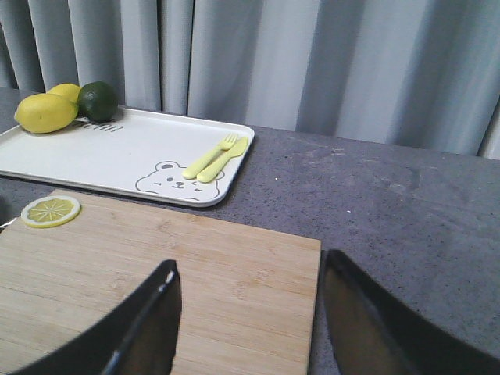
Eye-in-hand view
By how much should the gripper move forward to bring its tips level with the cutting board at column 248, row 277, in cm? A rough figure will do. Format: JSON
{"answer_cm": 21}
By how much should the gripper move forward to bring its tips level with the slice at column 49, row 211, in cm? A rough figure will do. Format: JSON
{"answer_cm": 29}
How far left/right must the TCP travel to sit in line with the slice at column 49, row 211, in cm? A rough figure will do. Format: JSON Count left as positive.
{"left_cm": 22}
